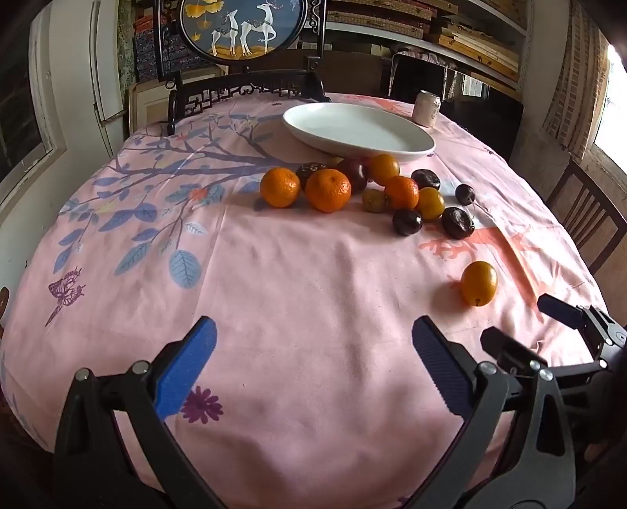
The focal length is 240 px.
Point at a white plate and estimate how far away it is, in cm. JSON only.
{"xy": [340, 129], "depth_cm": 39.7}
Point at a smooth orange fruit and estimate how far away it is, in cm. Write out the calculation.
Pixel: (327, 190)
Edge pixels: (311, 176), (345, 204)
Apparent span = √((345 - 311)² + (204 - 176)²) = 44 px
Actual span ≈ 4.3 cm
Distance from the camera = focal length · actual span / apparent span = 240 · 4.3 / 44 = 23.5 cm
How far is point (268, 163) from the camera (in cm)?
30.3
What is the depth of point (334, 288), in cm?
18.2
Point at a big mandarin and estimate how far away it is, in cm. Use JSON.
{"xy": [401, 190], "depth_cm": 22.5}
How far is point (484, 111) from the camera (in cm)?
138.7
